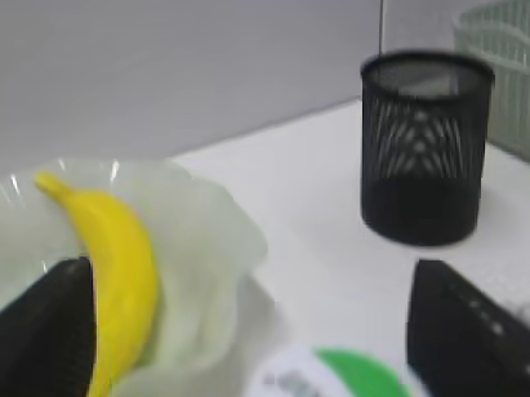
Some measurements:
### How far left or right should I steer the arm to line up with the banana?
The arm's lateral step to align the jaws with the banana is 7.4 cm left.

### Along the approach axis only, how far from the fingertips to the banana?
Along the gripper's pointing direction, the banana lies ahead of the fingertips by 22.4 cm.

